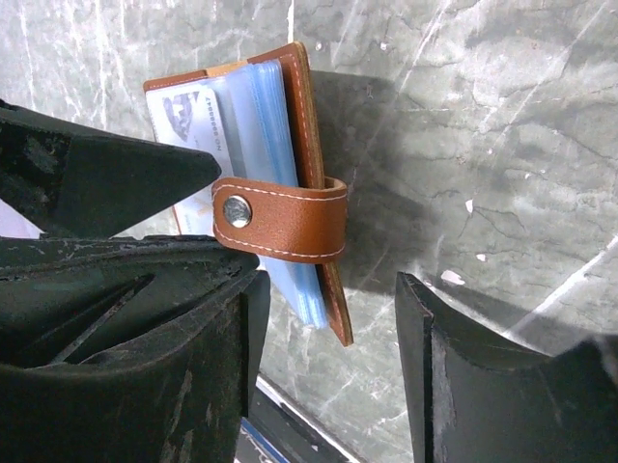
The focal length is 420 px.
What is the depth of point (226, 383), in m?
0.094
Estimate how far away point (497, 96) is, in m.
0.117
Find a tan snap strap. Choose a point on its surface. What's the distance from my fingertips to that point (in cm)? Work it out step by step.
Where the fingertips would meet: at (332, 282), depth ≈ 14.9 cm
Tan snap strap: at (282, 222), depth ≈ 11.8 cm
Ahead = object depth - fingertip depth = 11.8 - 14.9 = -3.1 cm
Right of the fingertips ≈ -1.3 cm
Down from the fingertips ≈ -2.1 cm
Total distance = √(ahead² + right² + down²) = √((-3.1)² + (-1.3)² + (-2.1)²) = 4.0 cm
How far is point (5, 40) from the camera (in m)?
0.388
